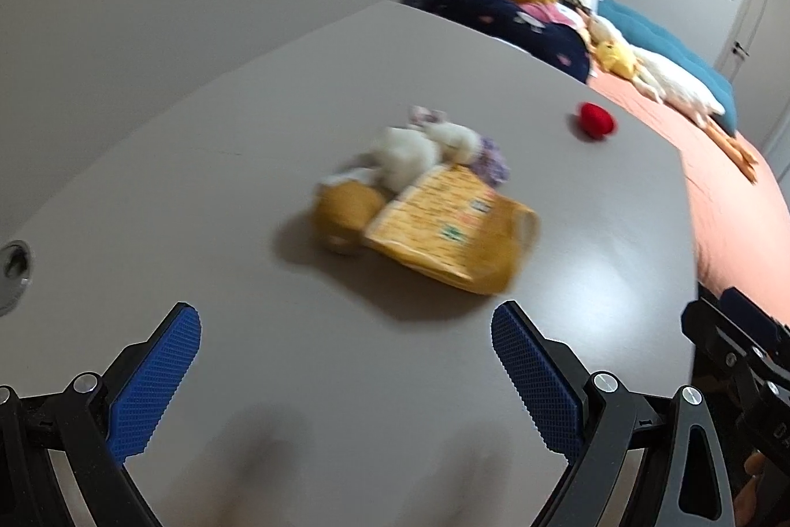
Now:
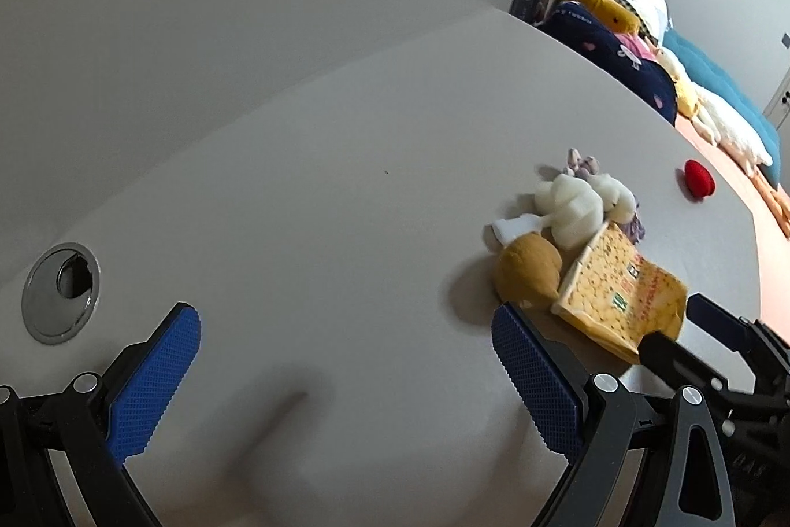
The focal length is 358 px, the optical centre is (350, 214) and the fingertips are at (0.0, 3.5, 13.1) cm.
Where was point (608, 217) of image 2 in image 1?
[450, 160]
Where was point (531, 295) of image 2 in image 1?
[338, 231]
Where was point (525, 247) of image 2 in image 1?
[333, 191]
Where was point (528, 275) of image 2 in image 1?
[329, 213]
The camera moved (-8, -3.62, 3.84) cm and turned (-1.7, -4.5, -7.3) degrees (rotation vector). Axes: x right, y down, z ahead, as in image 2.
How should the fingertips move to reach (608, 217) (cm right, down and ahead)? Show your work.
Same point in image 1: (450, 160)
Lens distortion: too large to triangulate
Estimated depth ≈ 18.9 cm
Right of the camera ≈ 16.9 cm
Down from the camera ≈ 0.2 cm
From the fingertips = (right, down, depth) - fingertips = (16.9, 0.2, 18.9) - (0.0, 3.5, 13.1) = (16.9, -3.3, 5.8) cm
Between the fingers? no
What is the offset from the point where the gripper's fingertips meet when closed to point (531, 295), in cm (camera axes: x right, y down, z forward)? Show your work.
Same point in image 1: (338, 231)
Lens distortion: too large to triangulate
Estimated depth ≈ 15.7 cm
Right of the camera ≈ 8.9 cm
Down from the camera ≈ 4.0 cm
From the fingertips = (right, down, depth) - fingertips = (8.9, 4.0, 15.7) - (0.0, 3.5, 13.1) = (8.9, 0.5, 2.6) cm
Between the fingers? no
